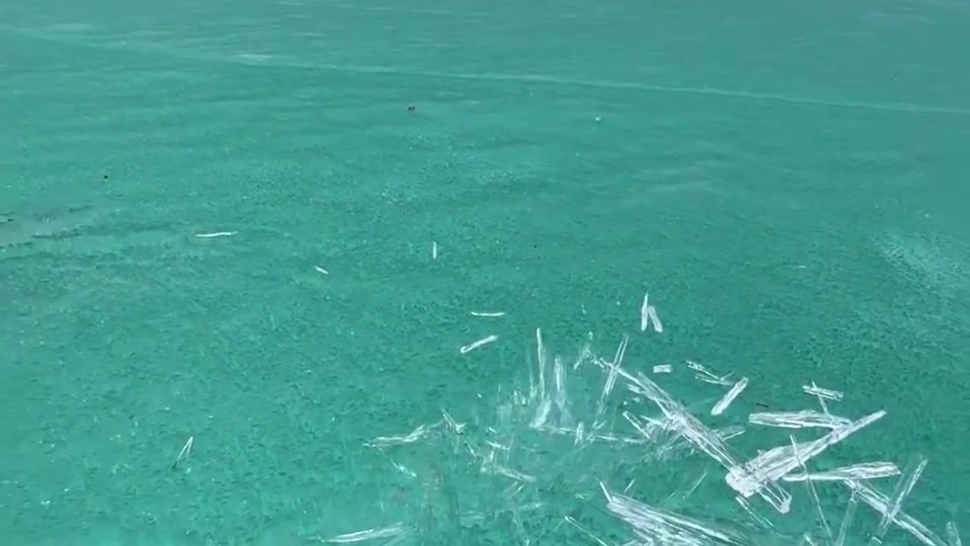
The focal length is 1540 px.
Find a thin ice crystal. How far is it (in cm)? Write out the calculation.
Location: (706, 440)
Edge pixels: (623, 372), (788, 510)
Size in the image = √((788 - 623)² + (510 - 372)²) = 215 px
True size ≈ 24.0 cm
Depth = focal length · true size / size in the image = 1540 · 24.0 / 215 = 171.9 cm
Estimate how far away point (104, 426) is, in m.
1.688
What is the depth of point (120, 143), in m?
2.250
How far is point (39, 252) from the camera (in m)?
1.963
